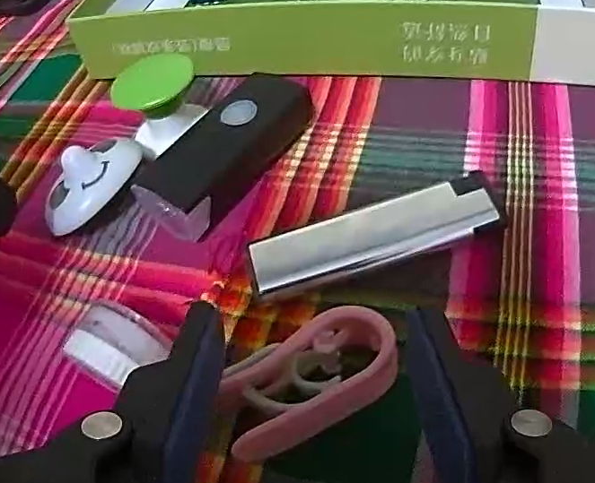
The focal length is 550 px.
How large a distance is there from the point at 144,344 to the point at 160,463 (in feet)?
0.20

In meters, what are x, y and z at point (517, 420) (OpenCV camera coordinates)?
(0.034, 0.029, 0.079)

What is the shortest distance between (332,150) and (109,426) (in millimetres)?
137

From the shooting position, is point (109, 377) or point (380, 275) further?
point (380, 275)

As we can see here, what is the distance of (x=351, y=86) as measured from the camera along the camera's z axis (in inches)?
8.42

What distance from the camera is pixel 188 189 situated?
0.17 metres

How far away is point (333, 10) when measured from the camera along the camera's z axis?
0.19 meters

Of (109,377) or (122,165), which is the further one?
(122,165)

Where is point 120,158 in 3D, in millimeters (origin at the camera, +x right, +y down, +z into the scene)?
(-61, -28, 181)

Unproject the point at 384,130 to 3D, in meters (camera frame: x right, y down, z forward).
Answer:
(0.032, -0.040, 0.197)

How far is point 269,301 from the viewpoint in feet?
0.51

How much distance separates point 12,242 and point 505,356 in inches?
6.97

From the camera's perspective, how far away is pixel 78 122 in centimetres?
23.3

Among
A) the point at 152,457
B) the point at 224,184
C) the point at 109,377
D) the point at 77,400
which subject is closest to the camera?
the point at 152,457

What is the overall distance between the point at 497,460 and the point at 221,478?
0.260 feet

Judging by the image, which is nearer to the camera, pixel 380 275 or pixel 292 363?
pixel 292 363

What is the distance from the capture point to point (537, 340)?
0.454 feet

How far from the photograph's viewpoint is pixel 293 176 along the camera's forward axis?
0.19 metres

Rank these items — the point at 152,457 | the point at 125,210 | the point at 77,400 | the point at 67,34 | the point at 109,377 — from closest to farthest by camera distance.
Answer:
the point at 152,457
the point at 109,377
the point at 77,400
the point at 125,210
the point at 67,34

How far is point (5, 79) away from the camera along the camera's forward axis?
27.6cm

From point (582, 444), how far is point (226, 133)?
0.14 m

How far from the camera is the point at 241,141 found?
0.17 metres
